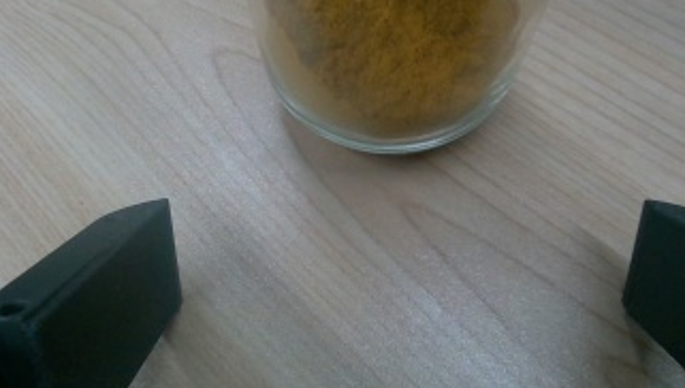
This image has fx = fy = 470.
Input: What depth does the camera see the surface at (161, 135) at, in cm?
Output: 9.3 cm.
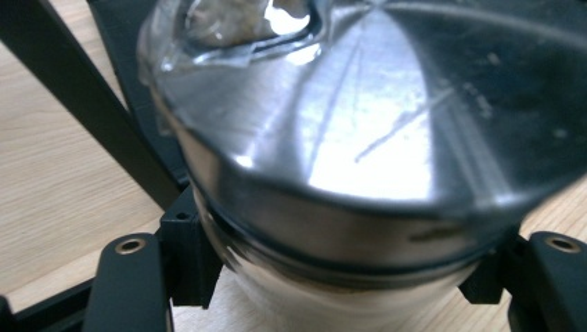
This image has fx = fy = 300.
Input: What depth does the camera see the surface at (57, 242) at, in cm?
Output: 12.4 cm.
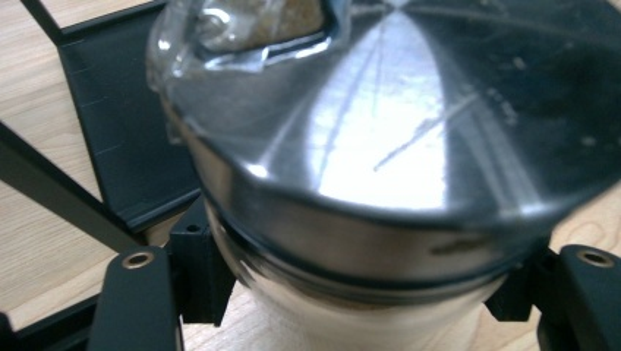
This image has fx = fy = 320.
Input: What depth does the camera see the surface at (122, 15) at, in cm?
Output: 24.9 cm.
